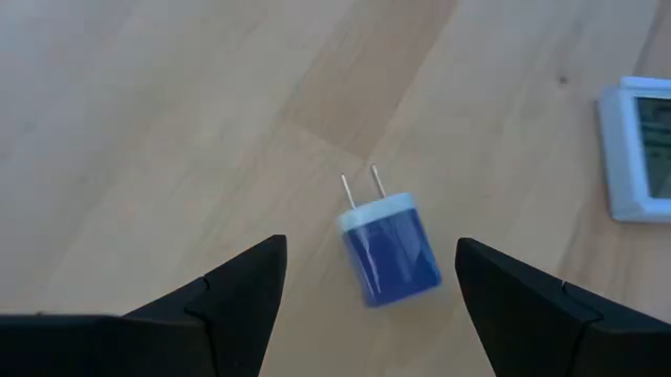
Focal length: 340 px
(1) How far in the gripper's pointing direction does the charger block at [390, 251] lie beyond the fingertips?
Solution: 8mm
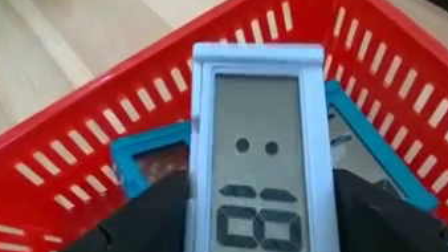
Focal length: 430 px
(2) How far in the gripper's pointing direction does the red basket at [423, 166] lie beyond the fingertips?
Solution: 44mm
